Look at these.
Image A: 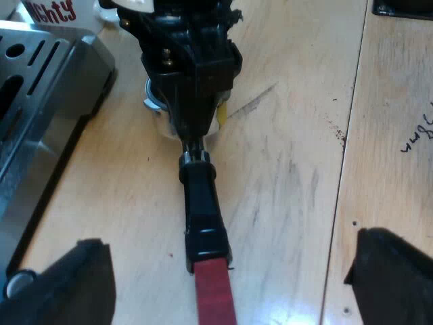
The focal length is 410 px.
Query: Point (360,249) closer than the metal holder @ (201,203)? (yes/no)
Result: yes
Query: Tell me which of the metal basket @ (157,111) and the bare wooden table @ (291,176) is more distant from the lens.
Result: the bare wooden table
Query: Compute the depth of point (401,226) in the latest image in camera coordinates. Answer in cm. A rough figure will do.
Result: 33 centimeters
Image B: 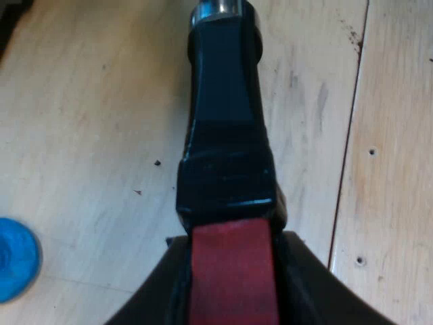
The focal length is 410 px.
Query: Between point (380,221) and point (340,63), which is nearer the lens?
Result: point (380,221)
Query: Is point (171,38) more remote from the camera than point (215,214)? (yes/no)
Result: yes
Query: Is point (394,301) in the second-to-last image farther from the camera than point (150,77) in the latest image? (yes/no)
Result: no
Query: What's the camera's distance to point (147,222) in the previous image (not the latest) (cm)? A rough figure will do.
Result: 36 centimeters
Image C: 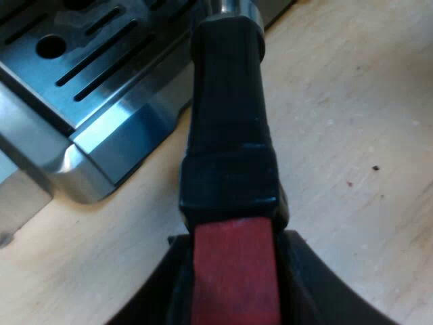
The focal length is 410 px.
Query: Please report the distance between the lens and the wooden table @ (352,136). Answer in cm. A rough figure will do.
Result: 30 centimeters
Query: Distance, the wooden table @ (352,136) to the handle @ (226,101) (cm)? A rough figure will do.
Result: 20 centimeters
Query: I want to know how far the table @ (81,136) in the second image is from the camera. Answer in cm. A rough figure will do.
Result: 28 centimeters
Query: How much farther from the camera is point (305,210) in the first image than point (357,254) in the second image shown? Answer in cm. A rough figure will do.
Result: 10 centimeters
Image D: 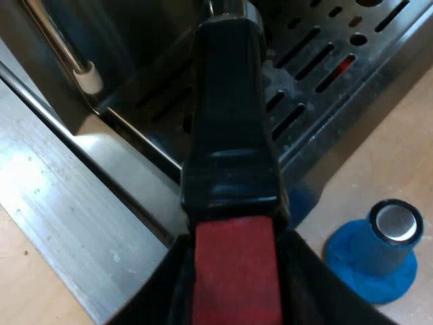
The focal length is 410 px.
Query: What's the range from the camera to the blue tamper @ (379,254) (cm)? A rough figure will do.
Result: 20 centimeters
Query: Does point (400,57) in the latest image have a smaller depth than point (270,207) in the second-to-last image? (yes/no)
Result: no
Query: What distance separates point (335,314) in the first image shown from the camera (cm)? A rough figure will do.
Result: 31 centimeters
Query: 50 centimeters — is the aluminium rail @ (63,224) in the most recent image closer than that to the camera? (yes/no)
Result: yes
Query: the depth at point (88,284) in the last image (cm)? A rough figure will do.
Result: 21 centimeters
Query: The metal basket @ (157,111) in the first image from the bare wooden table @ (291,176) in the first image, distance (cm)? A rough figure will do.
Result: 14 centimeters
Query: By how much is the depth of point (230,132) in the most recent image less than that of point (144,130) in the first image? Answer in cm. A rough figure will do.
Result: 29 centimeters
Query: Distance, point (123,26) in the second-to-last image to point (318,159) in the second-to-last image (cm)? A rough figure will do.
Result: 16 centimeters
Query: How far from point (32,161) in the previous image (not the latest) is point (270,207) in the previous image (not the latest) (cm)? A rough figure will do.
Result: 17 centimeters
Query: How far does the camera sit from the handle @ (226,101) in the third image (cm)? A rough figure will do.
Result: 12 centimeters
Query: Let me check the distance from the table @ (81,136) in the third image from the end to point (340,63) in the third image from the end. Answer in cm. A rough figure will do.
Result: 19 centimeters
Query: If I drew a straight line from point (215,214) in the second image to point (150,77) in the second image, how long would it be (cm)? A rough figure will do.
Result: 21 centimeters
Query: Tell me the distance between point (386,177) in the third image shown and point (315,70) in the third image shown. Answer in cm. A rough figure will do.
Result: 10 centimeters
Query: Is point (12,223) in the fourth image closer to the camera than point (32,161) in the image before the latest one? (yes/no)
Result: no
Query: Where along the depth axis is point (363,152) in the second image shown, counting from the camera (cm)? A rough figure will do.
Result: 27 centimeters
